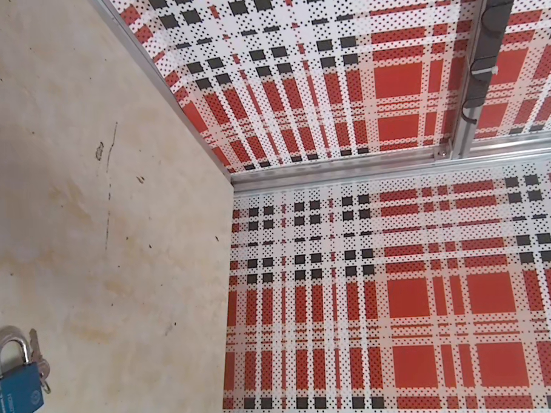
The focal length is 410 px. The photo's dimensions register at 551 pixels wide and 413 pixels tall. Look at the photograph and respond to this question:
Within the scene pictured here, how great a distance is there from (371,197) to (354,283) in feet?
0.554

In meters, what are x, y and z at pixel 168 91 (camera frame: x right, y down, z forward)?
(-0.166, -0.166, 0.672)

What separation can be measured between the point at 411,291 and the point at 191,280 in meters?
0.397

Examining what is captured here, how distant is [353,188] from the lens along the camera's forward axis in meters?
0.847

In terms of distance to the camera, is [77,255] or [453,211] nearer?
[77,255]

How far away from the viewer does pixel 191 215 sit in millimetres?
659

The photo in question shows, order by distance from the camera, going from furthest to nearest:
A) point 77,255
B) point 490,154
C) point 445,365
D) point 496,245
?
1. point 490,154
2. point 496,245
3. point 445,365
4. point 77,255

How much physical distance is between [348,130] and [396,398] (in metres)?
0.456

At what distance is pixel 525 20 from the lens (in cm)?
53.6

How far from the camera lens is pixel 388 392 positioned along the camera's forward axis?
2.236 ft

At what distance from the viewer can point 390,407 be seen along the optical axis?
67.1cm

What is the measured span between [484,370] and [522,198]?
30.6 centimetres

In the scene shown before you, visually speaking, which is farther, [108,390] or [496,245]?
[496,245]

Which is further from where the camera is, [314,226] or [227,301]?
[314,226]

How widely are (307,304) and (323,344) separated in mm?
78

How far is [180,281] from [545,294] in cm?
60.6

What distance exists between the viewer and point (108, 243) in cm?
45.8

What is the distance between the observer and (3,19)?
0.369 meters

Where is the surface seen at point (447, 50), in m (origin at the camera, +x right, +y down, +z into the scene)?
(0.245, -0.204, 0.595)

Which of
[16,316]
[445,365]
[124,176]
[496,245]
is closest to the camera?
[16,316]

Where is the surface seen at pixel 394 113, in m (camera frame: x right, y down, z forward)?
(0.208, -0.146, 0.717)

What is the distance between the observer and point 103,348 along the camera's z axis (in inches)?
16.82

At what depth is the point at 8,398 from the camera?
30.6 centimetres
